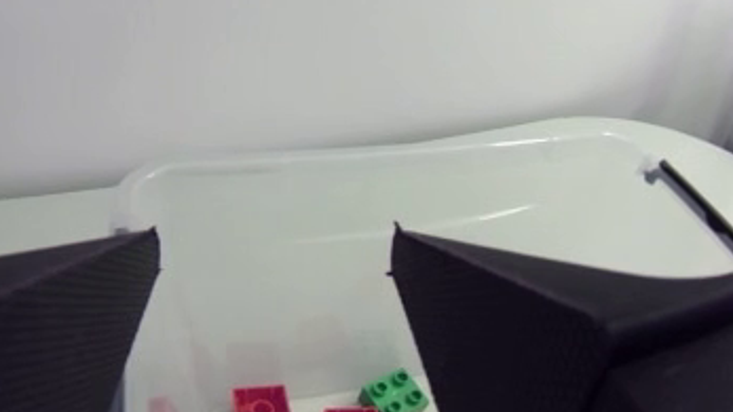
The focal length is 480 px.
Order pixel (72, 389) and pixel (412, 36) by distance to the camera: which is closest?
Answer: Pixel (72, 389)
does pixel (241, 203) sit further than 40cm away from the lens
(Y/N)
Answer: N
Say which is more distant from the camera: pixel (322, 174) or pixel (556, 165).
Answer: Pixel (556, 165)
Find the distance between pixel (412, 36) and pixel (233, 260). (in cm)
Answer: 35.5cm
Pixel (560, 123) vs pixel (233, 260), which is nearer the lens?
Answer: Pixel (233, 260)
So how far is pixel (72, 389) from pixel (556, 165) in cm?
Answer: 24.9cm
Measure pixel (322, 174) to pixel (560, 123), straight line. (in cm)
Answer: 56.3cm
